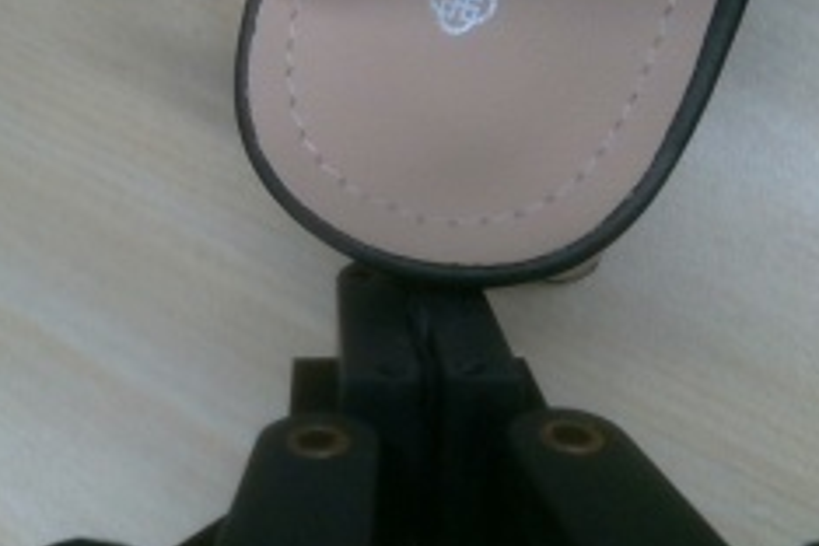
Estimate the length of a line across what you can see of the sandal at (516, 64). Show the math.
Physical size ≈ 5.5 cm
Edge pixels: (239, 64), (719, 64)
Apparent size = 719 − 239 = 480 px
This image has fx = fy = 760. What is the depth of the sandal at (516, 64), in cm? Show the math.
Distance from the camera = focal length × physical size / apparent size = 760 × 5.5 / 480 = 8.7 cm
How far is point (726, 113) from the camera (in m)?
0.13
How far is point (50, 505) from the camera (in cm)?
15.0
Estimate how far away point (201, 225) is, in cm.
14.4
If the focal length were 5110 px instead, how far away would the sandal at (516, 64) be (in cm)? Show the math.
Distance from the camera = focal length × physical size / apparent size = 5110 × 5.5 / 480 = 58.6 cm
